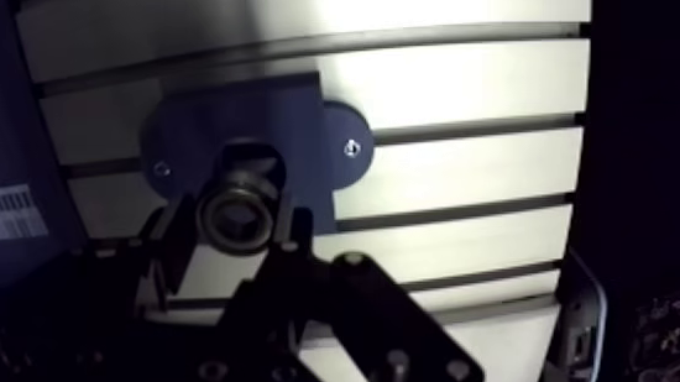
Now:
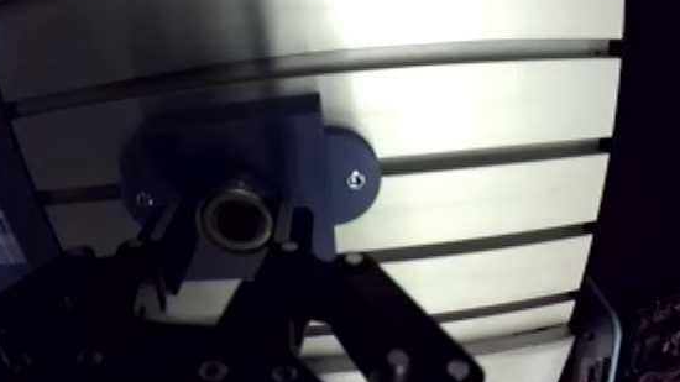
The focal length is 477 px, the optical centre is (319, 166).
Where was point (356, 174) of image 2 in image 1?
[352, 143]
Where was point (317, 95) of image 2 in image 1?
[317, 73]
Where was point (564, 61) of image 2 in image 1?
[537, 42]
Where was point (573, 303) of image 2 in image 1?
[558, 272]
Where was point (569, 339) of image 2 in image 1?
[555, 307]
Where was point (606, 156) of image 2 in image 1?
[581, 129]
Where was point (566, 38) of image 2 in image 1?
[540, 23]
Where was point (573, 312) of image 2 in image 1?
[558, 281]
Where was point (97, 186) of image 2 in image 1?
[117, 159]
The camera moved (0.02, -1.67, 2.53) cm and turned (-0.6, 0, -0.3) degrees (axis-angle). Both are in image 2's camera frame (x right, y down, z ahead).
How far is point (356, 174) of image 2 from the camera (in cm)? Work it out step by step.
Same point in image 1: (352, 143)
Lens distortion: small
With the camera's turn undone = (352, 143) rotated by (0.6, 0, 0.3) degrees = (352, 138)
Shift in y = 138 - 174 = -36 px
Pixels from centre = 138 - 166 = -28 px
Depth = (focal length * move down - pixels from centre * move ahead) / shift = (477 * (-1.67) - (-28) * 2.53) / (-36) = (-796.59 - (-70.84)) / (-36) = -725.75 / (-36) = 20.2 cm
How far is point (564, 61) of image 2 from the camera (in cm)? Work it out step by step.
Same point in image 1: (537, 42)
Lens distortion: too large to triangulate
Estimated depth ~ 18.8 cm
